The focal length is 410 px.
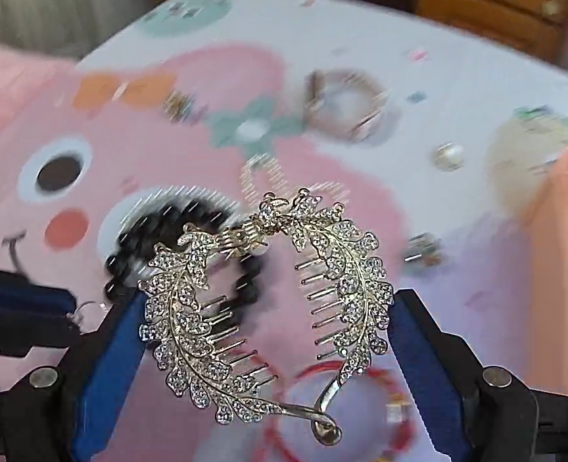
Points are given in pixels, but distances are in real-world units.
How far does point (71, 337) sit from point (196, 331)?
0.258 ft

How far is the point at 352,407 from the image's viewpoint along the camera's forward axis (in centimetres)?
17.8

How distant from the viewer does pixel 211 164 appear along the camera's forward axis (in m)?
0.269

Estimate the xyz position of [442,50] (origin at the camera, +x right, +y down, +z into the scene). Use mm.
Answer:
(161, -176, 351)

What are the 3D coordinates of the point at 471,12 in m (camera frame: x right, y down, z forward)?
(0.424, -0.474, 0.732)

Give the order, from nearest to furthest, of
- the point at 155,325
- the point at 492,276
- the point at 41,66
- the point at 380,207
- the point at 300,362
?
the point at 155,325 < the point at 300,362 < the point at 492,276 < the point at 380,207 < the point at 41,66

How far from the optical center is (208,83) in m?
0.323

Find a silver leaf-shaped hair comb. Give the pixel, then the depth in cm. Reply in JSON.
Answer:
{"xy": [265, 303], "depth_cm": 21.1}

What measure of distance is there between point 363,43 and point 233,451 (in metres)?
0.354

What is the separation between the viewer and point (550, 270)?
0.188m

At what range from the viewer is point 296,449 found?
0.168 metres

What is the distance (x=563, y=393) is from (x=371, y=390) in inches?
3.71

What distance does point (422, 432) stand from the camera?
16.9 cm

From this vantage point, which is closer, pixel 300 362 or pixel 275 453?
pixel 275 453

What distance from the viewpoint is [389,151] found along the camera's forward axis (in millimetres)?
271

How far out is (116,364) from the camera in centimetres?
8.4

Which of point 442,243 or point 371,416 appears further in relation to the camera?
point 442,243

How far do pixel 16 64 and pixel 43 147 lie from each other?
0.519m
